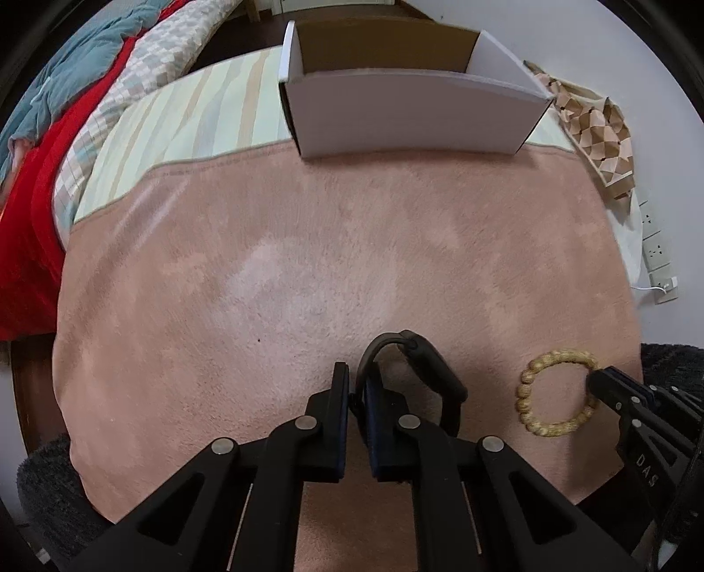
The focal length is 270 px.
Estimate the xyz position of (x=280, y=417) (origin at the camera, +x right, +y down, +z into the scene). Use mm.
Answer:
(-42, 68, 138)

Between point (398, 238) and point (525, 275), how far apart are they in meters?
0.092

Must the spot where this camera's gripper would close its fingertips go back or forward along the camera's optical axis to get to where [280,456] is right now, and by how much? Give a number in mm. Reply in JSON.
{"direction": "back", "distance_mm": 66}

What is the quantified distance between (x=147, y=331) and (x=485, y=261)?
235mm

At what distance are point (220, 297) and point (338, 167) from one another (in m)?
0.117

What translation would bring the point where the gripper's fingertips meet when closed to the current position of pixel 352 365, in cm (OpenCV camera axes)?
(-0.1, 0.2, 1.5)

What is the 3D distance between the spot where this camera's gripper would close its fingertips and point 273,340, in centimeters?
5.0

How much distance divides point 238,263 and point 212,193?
0.066 m

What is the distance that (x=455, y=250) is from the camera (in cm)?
16.0

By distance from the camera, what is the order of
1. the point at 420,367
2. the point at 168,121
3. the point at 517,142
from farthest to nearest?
the point at 168,121, the point at 517,142, the point at 420,367

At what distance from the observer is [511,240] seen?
0.533 feet

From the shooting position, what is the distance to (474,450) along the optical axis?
6.8 centimetres

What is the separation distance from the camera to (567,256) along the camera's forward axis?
0.527ft

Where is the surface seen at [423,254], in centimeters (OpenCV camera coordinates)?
(4.2, -2.6, 15.9)

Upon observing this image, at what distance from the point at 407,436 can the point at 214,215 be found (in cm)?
17.8

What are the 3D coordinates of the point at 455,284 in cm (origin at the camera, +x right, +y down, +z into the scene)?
(6.1, -0.8, 15.5)

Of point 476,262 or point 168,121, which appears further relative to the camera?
point 168,121

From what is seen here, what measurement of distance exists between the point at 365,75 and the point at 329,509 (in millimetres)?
248

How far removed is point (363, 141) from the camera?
0.165 meters

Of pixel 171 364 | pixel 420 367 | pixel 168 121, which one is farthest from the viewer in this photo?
pixel 168 121

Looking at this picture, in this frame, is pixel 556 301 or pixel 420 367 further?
pixel 556 301

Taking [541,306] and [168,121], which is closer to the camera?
[541,306]

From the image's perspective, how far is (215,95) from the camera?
0.200 metres

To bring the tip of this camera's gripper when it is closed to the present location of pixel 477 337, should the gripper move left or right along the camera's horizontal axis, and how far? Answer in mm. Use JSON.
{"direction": "right", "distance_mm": 74}

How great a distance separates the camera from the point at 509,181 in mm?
174

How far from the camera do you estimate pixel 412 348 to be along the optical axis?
108mm

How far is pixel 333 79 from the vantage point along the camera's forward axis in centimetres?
11.0
